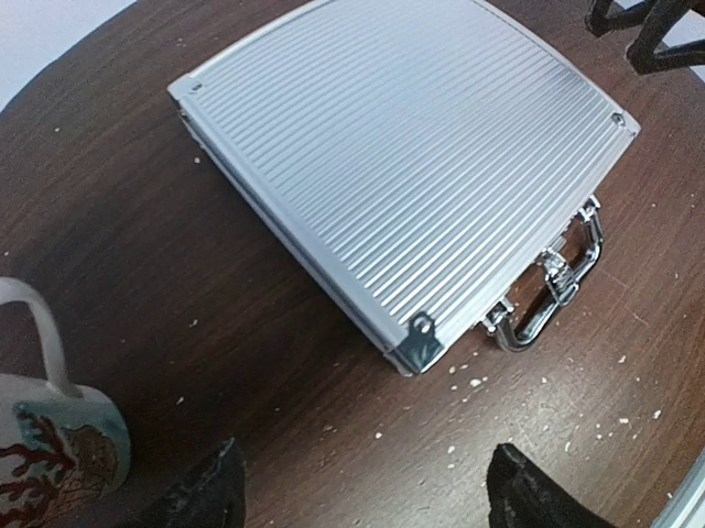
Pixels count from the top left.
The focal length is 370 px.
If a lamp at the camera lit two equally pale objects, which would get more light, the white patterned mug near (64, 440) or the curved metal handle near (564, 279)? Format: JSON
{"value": "the white patterned mug"}

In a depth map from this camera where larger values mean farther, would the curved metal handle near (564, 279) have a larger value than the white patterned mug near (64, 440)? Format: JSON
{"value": "yes"}

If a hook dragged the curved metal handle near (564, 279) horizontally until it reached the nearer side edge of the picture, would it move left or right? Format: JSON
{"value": "right"}

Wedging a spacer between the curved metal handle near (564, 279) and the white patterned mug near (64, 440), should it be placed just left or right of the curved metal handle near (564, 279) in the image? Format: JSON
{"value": "left"}

